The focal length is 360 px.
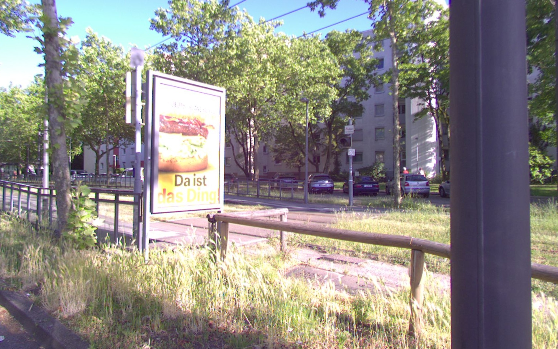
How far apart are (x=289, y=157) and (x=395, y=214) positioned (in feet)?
132

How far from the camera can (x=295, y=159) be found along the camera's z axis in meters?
45.4

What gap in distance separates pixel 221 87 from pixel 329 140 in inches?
1503

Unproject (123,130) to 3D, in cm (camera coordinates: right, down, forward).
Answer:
(-1753, -476, 3926)

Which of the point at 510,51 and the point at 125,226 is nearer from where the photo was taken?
the point at 510,51

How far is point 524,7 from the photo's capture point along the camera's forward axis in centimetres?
164

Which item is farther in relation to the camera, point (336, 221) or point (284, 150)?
point (284, 150)

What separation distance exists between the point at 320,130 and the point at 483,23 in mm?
44377

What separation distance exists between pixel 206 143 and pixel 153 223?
16.8ft

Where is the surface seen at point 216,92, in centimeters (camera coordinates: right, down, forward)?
(-102, -129, 574)

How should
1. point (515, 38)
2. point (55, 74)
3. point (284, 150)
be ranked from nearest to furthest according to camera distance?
point (515, 38)
point (55, 74)
point (284, 150)

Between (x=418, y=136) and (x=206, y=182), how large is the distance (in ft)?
120

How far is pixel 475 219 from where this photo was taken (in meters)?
10.2

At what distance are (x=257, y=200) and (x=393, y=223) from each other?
871 cm

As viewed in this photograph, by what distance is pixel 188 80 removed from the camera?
5.38 m

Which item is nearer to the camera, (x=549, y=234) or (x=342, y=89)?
(x=549, y=234)

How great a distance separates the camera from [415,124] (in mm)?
38696

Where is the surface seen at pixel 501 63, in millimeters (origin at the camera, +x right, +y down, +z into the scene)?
(996, -487, 1698)

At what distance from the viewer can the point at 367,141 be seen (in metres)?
45.5

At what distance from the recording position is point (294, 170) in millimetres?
51074

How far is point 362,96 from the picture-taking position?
39.0 meters

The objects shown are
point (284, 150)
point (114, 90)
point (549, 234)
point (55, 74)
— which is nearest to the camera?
point (55, 74)

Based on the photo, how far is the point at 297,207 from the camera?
15018 millimetres
